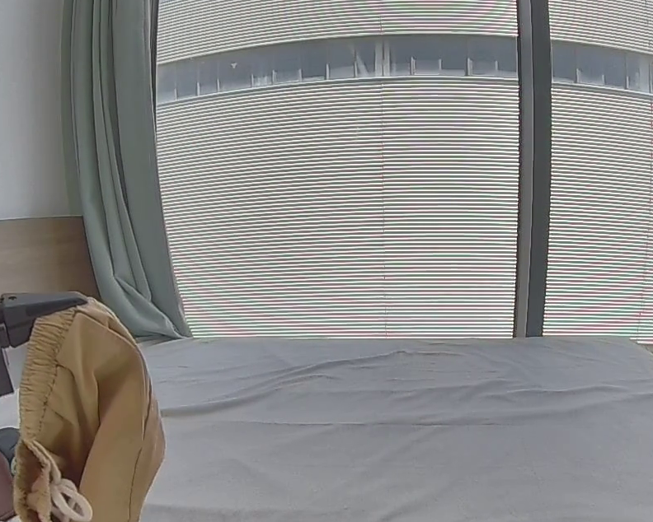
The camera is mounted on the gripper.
depth reading for the surface at [644, 84] ... 1.26 meters
sensor-to-surface at [458, 74] distance ... 1.48 meters
the surface at [179, 55] distance to camera ... 1.60 meters
